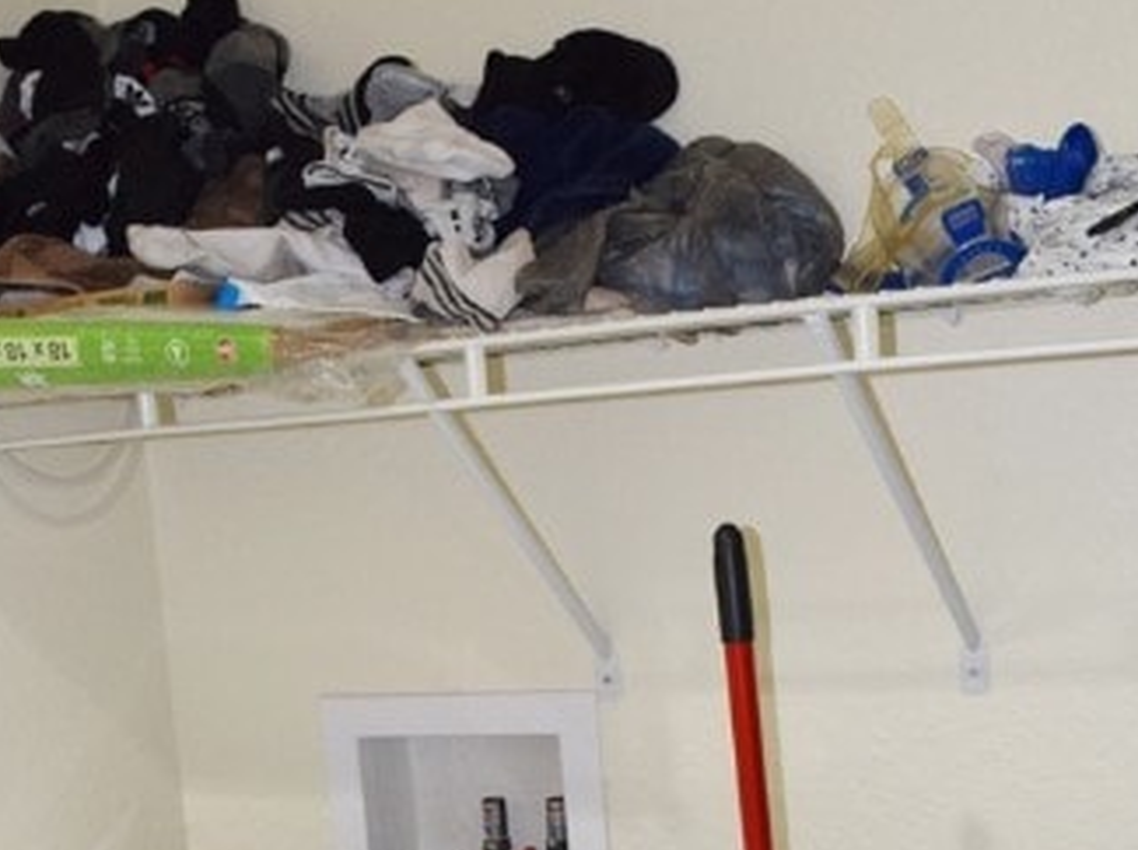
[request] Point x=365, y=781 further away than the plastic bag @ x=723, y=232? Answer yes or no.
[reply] yes
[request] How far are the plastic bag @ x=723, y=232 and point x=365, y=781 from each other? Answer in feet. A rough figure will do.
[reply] 3 feet
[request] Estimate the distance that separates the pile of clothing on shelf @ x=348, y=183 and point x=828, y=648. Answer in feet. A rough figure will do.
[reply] 2 feet
